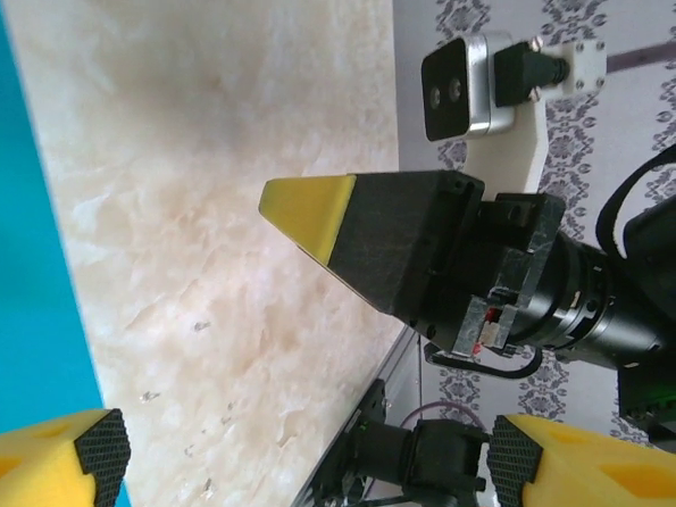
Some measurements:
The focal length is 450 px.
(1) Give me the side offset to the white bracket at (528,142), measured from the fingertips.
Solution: 0.091 metres to the right.
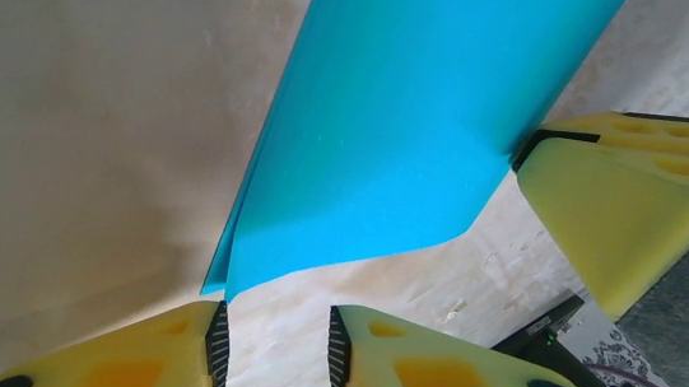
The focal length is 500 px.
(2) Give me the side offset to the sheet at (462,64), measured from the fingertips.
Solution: 0.038 metres to the right.
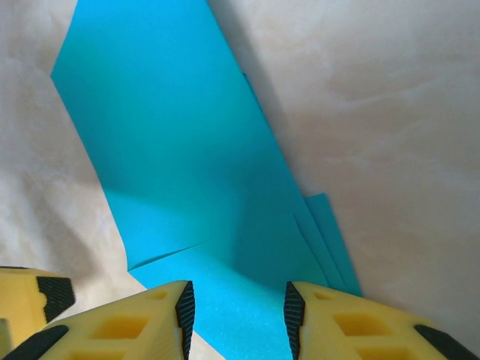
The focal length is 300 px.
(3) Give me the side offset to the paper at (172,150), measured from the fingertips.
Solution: 0.025 metres to the left.
